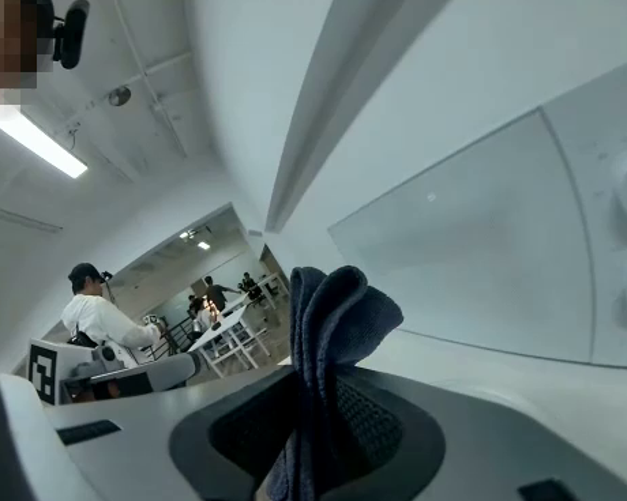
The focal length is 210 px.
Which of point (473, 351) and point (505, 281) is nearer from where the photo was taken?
point (505, 281)

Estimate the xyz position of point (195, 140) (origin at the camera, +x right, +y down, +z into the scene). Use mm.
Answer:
(-1643, -1555, 2503)

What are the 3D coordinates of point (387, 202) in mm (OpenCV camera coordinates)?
(91, -60, 243)

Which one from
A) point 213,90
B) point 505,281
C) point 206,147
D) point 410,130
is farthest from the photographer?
point 206,147

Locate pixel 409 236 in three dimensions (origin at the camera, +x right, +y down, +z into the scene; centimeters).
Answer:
(11.9, -1.9, 24.3)

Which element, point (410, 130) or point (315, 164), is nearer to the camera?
point (410, 130)

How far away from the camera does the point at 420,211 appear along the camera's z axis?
8.31 inches

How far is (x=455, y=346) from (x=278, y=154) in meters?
1.11

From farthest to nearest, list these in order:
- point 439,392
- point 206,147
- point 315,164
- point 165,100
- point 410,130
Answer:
point 206,147 > point 165,100 > point 315,164 > point 410,130 > point 439,392

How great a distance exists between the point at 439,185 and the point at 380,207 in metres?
0.09

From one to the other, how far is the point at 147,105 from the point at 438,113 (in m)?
2.74

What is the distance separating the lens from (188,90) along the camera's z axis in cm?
170.3

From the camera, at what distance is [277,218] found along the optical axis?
2.40 m

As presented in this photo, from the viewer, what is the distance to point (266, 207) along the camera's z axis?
1925 mm

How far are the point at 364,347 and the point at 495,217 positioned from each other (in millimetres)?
160

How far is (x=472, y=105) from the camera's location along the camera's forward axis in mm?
367

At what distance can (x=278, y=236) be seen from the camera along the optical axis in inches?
113.76

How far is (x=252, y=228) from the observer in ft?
9.47

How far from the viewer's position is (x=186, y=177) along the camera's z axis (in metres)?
2.66

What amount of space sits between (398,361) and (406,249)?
0.20m

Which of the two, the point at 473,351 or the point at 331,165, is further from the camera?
the point at 331,165

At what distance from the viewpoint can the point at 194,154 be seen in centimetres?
272.7

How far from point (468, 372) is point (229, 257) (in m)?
5.34
